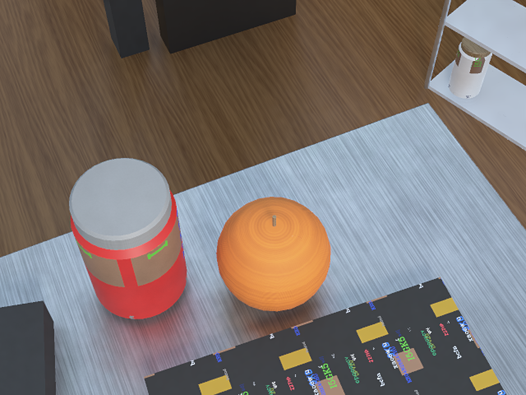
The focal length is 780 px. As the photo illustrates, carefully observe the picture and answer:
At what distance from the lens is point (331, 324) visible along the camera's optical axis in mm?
532

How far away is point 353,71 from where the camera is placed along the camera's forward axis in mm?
1918

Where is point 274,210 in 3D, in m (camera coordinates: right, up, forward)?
(0.008, -0.009, 0.520)

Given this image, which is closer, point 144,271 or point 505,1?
point 144,271

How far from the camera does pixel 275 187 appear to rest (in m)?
0.620

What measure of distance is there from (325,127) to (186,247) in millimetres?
1261

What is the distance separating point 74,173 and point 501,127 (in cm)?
98.5

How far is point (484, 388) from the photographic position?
50.6 centimetres

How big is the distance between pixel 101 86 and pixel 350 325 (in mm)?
1473

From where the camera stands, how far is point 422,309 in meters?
0.539

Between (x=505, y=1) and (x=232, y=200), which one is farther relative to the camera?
(x=505, y=1)

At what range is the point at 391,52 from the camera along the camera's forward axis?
6.415ft

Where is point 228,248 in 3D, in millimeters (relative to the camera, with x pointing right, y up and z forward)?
(-23, -34, 517)

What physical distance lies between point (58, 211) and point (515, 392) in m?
1.313

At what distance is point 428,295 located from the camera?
1.788ft

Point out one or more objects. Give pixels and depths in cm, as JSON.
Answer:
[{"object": "jar", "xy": [129, 237], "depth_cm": 46.7}]

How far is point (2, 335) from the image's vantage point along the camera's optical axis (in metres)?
0.511

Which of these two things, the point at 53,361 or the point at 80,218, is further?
the point at 53,361
